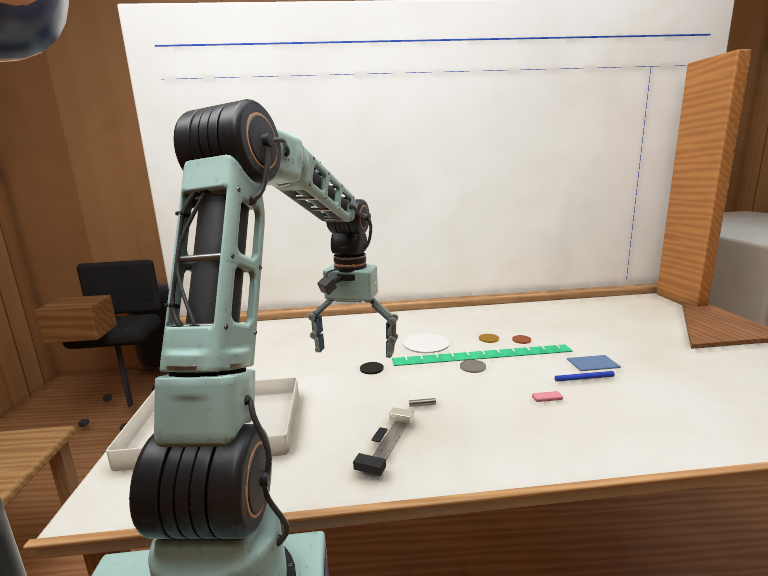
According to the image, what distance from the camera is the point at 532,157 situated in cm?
171.7

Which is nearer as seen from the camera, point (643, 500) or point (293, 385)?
point (293, 385)

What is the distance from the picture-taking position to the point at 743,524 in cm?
163.3

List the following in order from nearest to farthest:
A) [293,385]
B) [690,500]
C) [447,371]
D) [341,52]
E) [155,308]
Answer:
[293,385] → [447,371] → [341,52] → [690,500] → [155,308]

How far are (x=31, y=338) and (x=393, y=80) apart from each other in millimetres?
2786

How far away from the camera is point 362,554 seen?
1575 mm

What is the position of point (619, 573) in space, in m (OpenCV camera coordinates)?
(0.770, 0.934, 1.465)

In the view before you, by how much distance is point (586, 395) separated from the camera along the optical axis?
1.119 m

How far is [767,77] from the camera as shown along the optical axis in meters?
2.900

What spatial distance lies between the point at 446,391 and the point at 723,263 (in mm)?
1867

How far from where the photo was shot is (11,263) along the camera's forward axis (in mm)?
2703

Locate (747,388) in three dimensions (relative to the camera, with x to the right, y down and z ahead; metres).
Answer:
(0.909, 0.251, 1.121)

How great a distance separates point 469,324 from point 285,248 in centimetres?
75.0

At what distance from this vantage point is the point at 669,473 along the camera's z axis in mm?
831

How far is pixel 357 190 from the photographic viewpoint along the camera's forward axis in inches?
66.42

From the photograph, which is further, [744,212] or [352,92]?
[744,212]

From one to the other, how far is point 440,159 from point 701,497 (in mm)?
1673

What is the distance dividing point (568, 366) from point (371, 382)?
1.842ft

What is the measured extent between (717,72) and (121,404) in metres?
3.222

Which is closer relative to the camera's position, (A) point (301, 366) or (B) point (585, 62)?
(A) point (301, 366)

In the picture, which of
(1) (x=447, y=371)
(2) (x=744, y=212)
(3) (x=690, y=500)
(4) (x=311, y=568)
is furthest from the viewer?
(2) (x=744, y=212)

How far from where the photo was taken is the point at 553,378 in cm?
120.9

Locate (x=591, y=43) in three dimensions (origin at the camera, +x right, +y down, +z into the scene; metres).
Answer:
(0.753, -0.887, 1.625)
